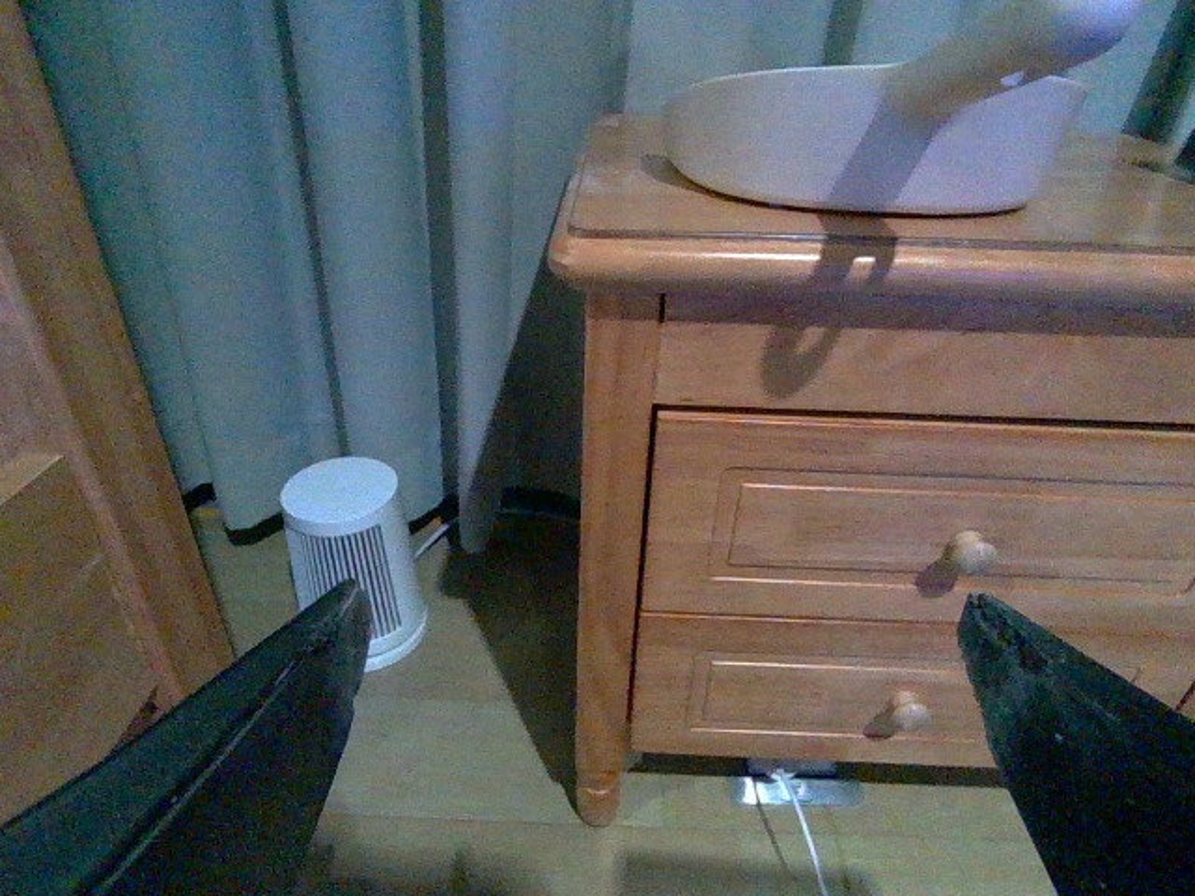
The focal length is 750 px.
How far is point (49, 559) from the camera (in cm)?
45.6
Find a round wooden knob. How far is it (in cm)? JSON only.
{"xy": [968, 553], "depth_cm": 43.1}
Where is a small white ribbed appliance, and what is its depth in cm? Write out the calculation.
Position in the image: (353, 553)
Edge pixels: (291, 578), (414, 551)
Span in the image = √((414 - 291)² + (578 - 551)²) = 126 px
Physical span ≈ 12.4 cm
Depth = focal length · physical span / span in the image = 750 · 12.4 / 126 = 73.8 cm
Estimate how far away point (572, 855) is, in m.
0.614
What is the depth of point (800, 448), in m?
0.406
